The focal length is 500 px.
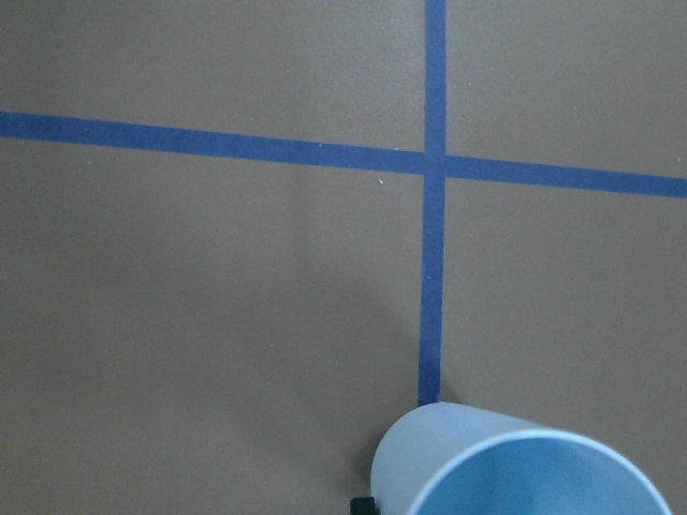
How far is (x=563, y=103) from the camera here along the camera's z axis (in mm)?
236

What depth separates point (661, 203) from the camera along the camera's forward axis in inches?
9.61

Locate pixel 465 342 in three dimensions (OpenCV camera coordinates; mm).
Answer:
(54, 37, 220)

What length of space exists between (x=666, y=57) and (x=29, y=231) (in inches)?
11.89

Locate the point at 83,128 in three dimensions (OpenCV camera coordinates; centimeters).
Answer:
(-10.1, -5.1, 19.3)

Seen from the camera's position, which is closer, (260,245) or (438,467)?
(438,467)

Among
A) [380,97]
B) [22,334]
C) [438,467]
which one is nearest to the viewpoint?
[438,467]

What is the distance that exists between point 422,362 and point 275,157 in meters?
0.107

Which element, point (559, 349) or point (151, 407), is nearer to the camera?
point (151, 407)

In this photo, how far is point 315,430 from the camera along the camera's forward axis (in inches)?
8.03

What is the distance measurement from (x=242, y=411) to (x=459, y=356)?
9.5 centimetres

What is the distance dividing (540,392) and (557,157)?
109mm

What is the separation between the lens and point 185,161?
20.0 cm

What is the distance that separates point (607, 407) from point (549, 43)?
0.174 m

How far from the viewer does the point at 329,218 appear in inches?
8.29

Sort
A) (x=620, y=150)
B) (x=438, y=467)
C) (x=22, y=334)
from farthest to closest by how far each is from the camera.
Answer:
(x=620, y=150)
(x=22, y=334)
(x=438, y=467)

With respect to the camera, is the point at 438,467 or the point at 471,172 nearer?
the point at 438,467

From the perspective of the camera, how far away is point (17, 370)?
184 millimetres

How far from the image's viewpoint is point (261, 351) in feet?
0.662

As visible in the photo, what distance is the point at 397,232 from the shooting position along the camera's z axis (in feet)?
0.710

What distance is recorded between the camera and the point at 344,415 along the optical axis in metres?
0.207

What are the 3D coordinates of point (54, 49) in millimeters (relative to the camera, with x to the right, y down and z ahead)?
(-112, -82, 193)

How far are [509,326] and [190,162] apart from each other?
0.507 feet
